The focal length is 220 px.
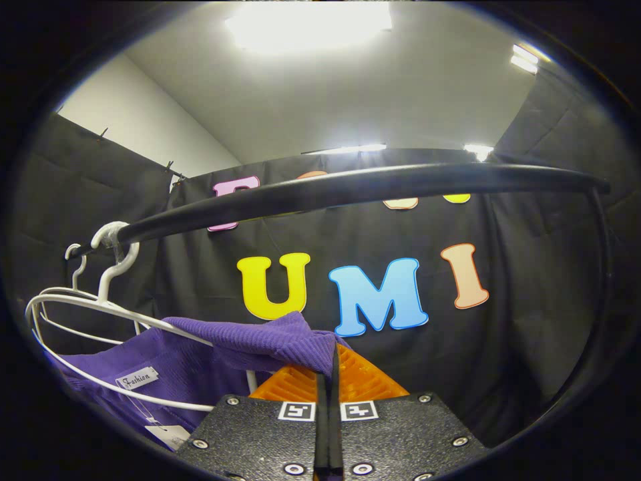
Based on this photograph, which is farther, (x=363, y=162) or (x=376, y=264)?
(x=363, y=162)

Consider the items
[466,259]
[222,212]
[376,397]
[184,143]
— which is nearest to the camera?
[376,397]

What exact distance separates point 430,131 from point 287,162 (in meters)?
2.414

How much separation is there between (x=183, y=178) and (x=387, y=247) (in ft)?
4.901

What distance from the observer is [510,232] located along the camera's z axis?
0.714m

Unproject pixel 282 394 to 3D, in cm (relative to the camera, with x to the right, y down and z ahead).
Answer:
(-1.8, 7.8, 7.1)

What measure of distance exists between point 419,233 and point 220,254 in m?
0.944

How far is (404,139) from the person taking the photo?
259.2 centimetres

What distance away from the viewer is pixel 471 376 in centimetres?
58.4

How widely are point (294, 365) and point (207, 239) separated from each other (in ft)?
3.524

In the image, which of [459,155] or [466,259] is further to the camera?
[459,155]

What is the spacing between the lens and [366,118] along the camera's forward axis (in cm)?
220.7

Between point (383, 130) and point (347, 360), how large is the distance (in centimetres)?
303.3

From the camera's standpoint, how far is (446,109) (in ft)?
6.069

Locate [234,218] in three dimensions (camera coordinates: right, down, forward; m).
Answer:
(-0.045, -0.013, 0.104)

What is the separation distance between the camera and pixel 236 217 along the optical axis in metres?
0.104

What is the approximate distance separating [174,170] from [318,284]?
4.483 feet

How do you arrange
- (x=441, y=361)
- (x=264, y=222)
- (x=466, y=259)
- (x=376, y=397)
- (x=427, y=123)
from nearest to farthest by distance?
(x=376, y=397), (x=441, y=361), (x=466, y=259), (x=264, y=222), (x=427, y=123)

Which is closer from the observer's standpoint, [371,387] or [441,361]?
[371,387]

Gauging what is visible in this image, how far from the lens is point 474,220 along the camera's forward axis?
852 mm

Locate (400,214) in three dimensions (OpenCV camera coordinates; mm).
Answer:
(365, -139, 924)

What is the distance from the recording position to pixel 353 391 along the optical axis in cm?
7.3

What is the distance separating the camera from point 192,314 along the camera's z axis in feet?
2.730
